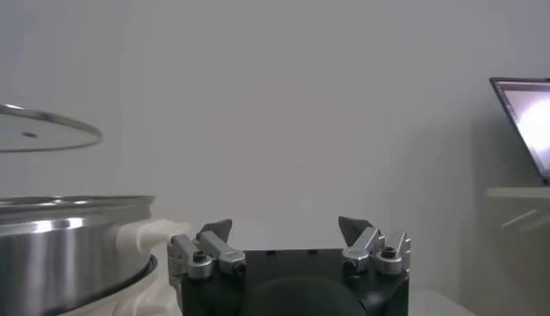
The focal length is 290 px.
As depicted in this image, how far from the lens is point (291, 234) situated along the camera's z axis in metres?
0.62

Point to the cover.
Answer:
(39, 132)

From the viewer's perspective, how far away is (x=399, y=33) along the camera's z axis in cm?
67.0

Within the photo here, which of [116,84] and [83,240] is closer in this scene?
[83,240]

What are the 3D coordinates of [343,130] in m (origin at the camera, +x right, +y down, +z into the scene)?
(0.152, -0.062, 0.646)

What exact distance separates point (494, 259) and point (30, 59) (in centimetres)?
113.7

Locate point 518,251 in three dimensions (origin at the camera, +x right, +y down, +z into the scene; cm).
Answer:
(54.8, 21.0, 63.3)

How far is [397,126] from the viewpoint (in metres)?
0.65

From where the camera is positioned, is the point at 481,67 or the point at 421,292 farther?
the point at 481,67

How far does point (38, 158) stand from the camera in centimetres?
64.5

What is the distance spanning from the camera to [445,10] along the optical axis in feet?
2.23

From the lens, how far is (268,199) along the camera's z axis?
0.63 metres

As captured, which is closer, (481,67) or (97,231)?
(97,231)

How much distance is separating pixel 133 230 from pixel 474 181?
70.1 centimetres

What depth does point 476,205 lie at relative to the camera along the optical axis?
641 mm

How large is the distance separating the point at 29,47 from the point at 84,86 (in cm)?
15.4

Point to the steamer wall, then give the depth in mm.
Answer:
[67, 249], 198 mm

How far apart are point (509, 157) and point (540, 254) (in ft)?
0.74

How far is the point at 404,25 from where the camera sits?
0.67 meters
